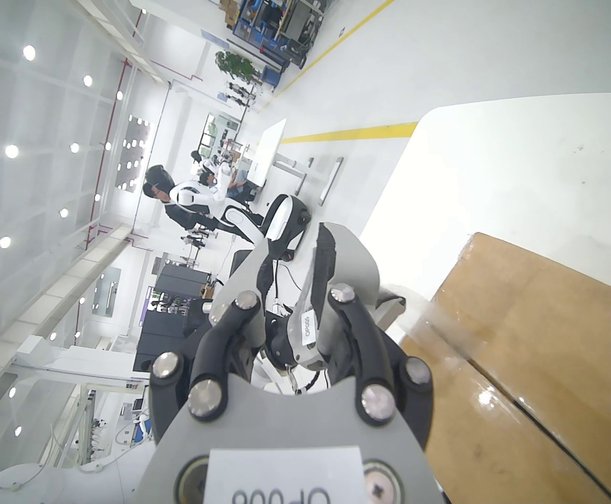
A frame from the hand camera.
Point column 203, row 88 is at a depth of 601 centimeters.
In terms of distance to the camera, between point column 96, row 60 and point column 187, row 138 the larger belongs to point column 187, row 138.
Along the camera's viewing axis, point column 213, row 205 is 200 centimeters out.
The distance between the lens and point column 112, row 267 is 610 centimeters.
